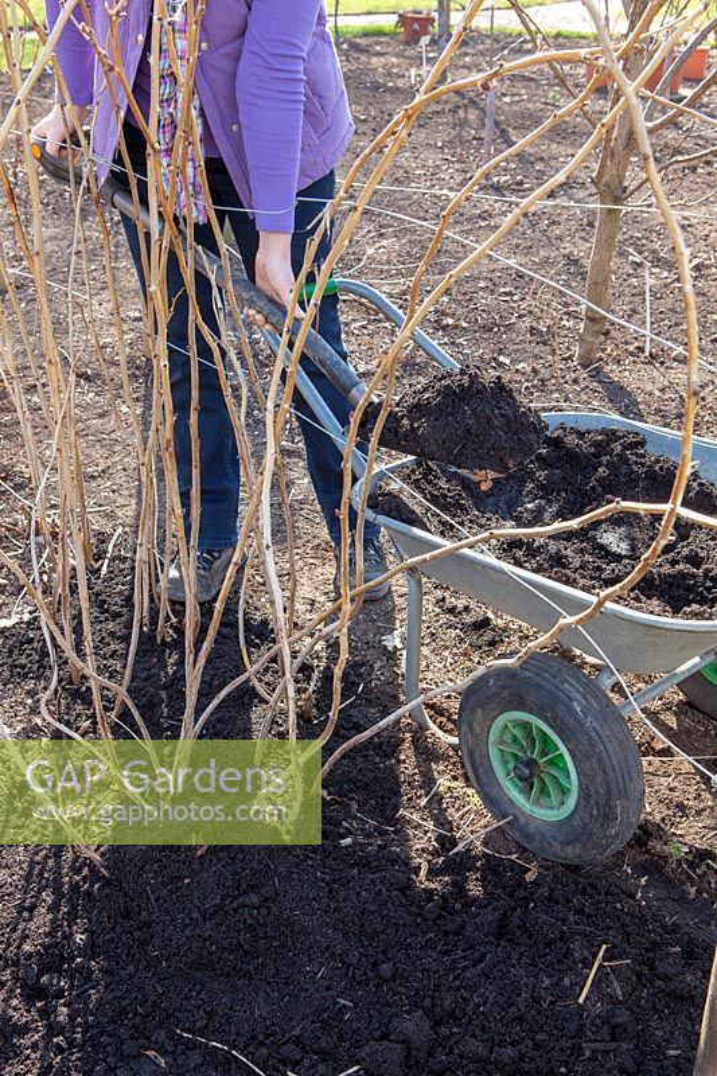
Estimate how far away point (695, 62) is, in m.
7.246
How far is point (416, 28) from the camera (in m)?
8.344
